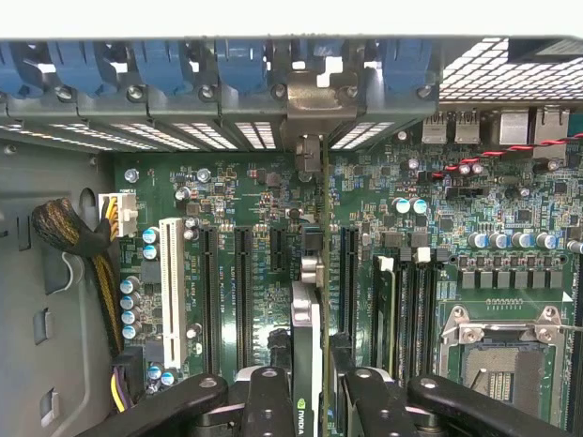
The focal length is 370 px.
### When you look at this picture and think about how far things are from the camera, which would you say is nearer, the point at (302, 106) or the CPU socket at pixel (499, 364)?
the point at (302, 106)

### What is the direct line distance between the CPU socket at pixel (499, 364) and the green motherboard at pixel (251, 187)?
185 mm

### Camera-to-green motherboard at pixel (251, 187) range?
215 mm

### Identify the one closer to the camera: the gpu at pixel (312, 309) or the point at (190, 173).
the gpu at pixel (312, 309)

### Let me check the distance from the point at (222, 50) to the point at (229, 258).
143 mm

### Compare the depth of the point at (543, 349) and the point at (222, 50). Which is farther?
the point at (543, 349)

